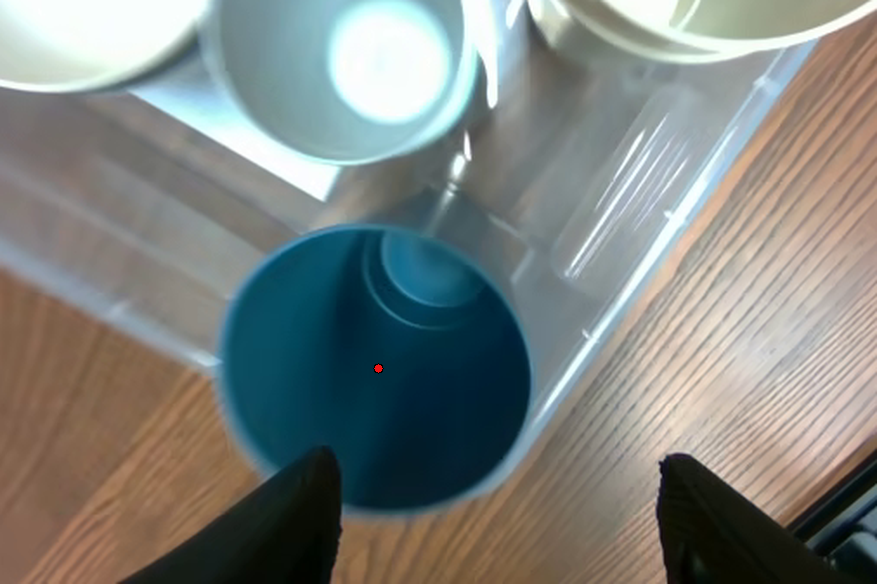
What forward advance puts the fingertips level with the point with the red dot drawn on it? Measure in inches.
5.5in

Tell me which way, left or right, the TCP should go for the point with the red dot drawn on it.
Left

